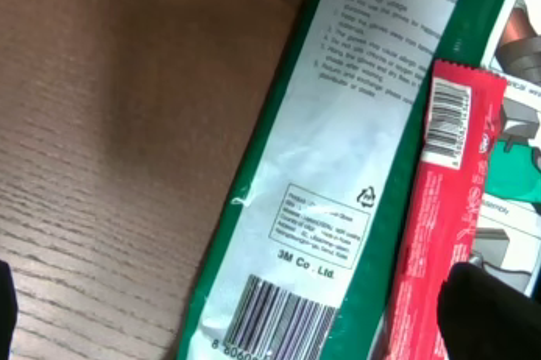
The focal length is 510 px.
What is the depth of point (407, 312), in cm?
18.8
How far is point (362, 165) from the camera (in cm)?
19.3
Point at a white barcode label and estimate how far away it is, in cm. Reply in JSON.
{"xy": [449, 94], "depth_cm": 19.5}
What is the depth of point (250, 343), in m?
0.190
